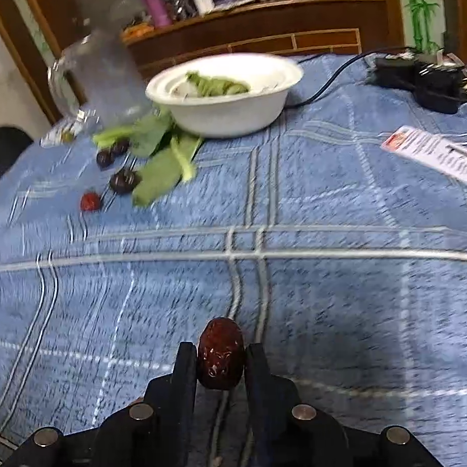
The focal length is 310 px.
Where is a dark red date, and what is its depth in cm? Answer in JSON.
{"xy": [220, 360], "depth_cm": 11.2}
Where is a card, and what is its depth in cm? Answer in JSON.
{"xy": [432, 153], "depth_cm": 19.6}
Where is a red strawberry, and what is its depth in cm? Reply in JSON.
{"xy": [91, 201], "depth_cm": 26.6}
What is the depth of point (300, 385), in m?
0.13
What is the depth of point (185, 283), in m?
0.18
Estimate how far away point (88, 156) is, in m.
0.37
